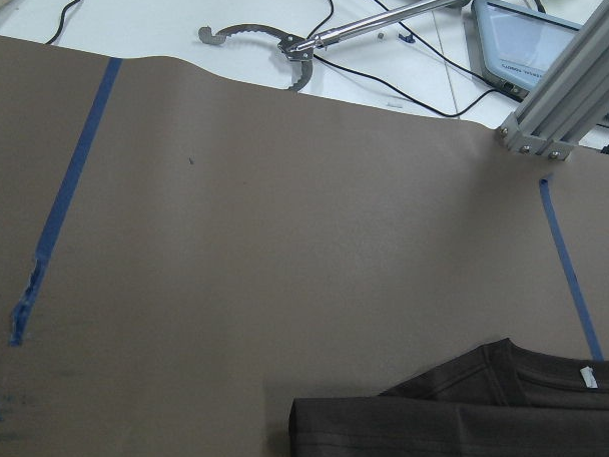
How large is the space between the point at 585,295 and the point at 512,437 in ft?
0.491

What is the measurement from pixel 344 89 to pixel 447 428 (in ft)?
1.484

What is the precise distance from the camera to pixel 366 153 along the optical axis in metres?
0.411

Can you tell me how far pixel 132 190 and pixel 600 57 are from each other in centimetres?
37.6

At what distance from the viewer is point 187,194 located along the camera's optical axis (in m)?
0.345

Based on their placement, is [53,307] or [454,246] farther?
[454,246]

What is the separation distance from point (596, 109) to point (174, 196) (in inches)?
14.56

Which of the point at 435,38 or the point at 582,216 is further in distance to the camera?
the point at 435,38

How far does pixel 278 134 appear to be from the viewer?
0.400 m

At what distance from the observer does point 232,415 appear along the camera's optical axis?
0.269m

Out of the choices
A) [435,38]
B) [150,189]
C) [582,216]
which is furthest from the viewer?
[435,38]

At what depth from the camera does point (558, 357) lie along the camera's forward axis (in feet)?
1.116

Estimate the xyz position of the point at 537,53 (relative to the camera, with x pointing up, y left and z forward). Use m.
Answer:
(0.276, -0.368, 0.733)

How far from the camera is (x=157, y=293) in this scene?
0.981ft

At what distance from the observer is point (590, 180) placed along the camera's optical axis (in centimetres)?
46.1

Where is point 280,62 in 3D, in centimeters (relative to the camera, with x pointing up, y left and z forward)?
(21.8, 3.1, 61.5)

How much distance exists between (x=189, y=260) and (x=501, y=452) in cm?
23.5

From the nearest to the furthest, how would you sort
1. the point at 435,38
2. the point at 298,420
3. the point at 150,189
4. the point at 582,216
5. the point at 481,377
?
the point at 298,420, the point at 481,377, the point at 150,189, the point at 582,216, the point at 435,38

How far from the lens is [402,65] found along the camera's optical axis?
0.677m

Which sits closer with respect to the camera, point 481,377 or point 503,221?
point 481,377

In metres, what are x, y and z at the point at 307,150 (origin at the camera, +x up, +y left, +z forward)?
(0.066, -0.002, 0.397)

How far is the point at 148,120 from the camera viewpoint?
1.231ft

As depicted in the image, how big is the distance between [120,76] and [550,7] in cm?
86.1
